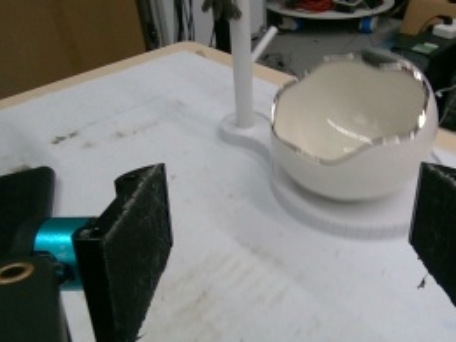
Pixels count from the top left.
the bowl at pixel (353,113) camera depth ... 35.6 cm
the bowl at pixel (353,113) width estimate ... 12.8 cm
